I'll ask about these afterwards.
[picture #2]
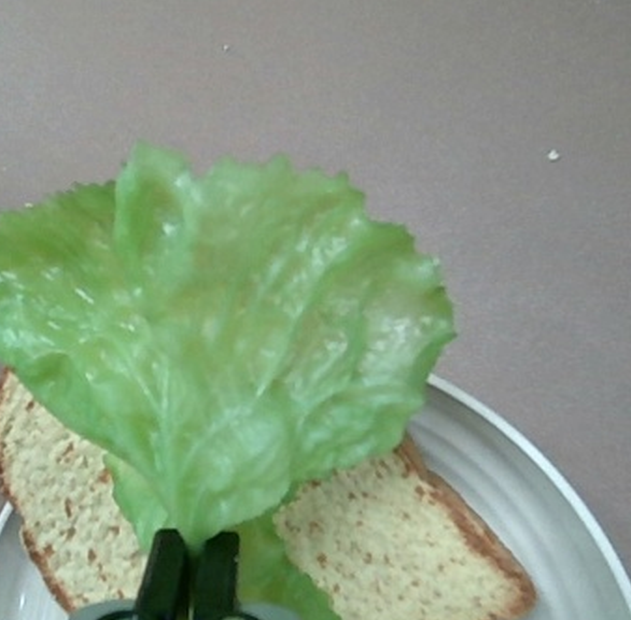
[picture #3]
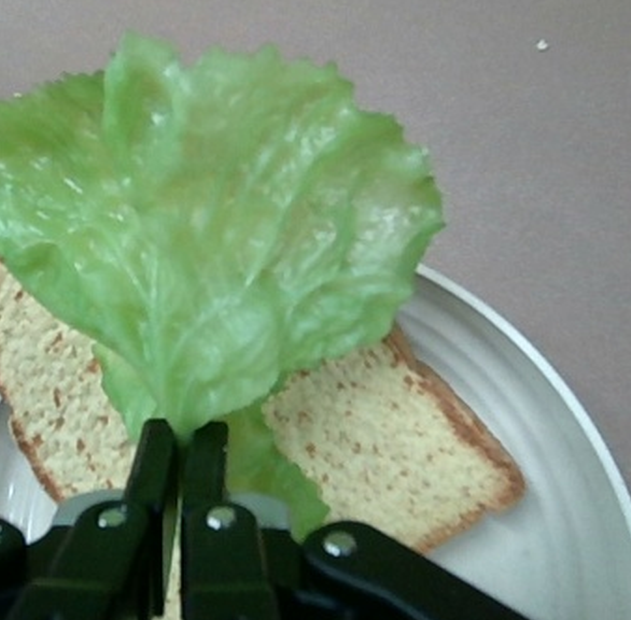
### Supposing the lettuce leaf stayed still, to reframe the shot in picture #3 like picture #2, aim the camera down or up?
Up.

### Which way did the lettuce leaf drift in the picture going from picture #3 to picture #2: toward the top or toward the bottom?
Toward the bottom.

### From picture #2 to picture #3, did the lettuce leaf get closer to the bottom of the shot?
No.

